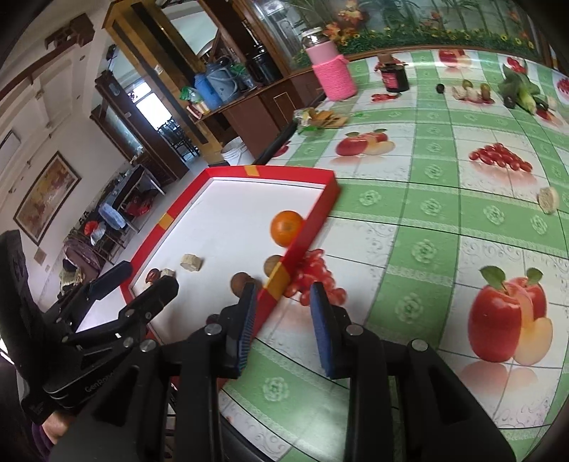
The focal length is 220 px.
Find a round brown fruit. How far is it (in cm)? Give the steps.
Pixel: (271, 262)
Edges: (264, 273), (276, 254)
Size in pixels = sqrt((276 - 264)^2 + (273 - 254)^2) = 22 px
Real size ≈ 2.0 cm
Depth = focal length * real size / size in pixels = 220 * 2.0 / 22 = 20.0 cm
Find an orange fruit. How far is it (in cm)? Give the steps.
Pixel: (287, 222)
Edges: (275, 242), (293, 211)
Size in pixels = sqrt((293 - 275)^2 + (242 - 211)^2) = 36 px
Real size ≈ 3.3 cm
Depth = focal length * real size / size in pixels = 220 * 3.3 / 36 = 20.2 cm
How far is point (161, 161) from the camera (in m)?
3.126
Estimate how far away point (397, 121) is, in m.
0.273
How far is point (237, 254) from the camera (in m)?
0.238
